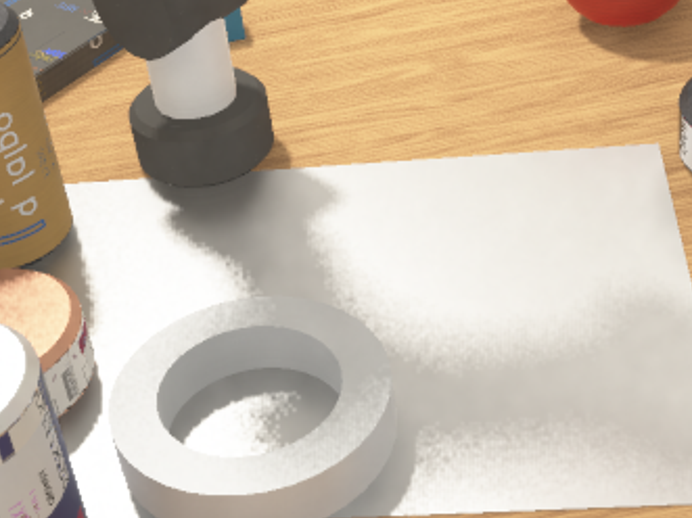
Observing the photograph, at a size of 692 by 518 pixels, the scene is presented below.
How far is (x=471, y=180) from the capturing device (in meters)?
0.728

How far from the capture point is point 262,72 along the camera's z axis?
2.748ft

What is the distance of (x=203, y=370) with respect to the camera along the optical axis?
0.626 m

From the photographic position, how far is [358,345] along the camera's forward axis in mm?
604

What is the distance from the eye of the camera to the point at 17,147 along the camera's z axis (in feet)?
2.212

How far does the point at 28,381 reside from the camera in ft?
1.577

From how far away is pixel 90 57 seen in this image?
85.9 centimetres

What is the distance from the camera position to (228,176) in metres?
0.745

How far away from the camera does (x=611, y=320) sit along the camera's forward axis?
0.635 m
